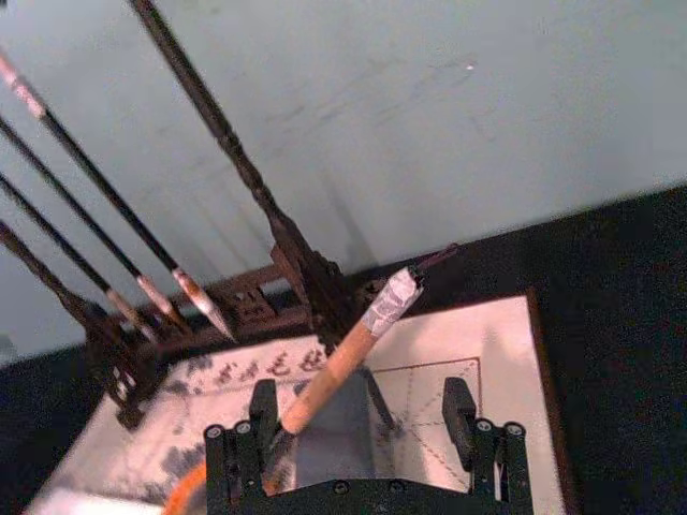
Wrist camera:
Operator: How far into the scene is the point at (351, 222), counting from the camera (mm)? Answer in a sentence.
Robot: The depth of the point at (351, 222) is 440 millimetres.
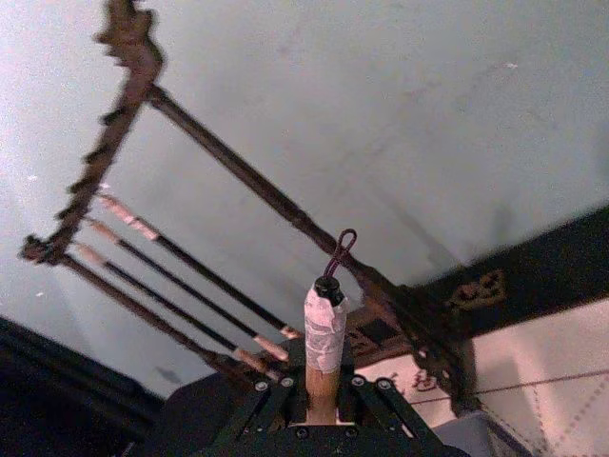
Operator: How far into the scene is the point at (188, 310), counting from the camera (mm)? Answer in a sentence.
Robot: The depth of the point at (188, 310) is 650 millimetres.
